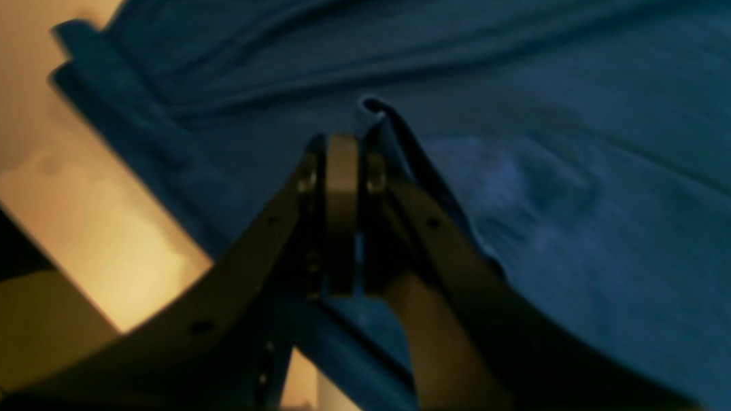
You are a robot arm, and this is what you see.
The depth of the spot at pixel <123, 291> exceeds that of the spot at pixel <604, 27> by 9 cm.
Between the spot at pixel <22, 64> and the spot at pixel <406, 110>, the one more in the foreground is the spot at pixel <406, 110>.
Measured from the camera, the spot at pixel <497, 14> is 20 cm away.
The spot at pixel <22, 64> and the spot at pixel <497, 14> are 39 cm apart.
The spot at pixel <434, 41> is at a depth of 21 cm.
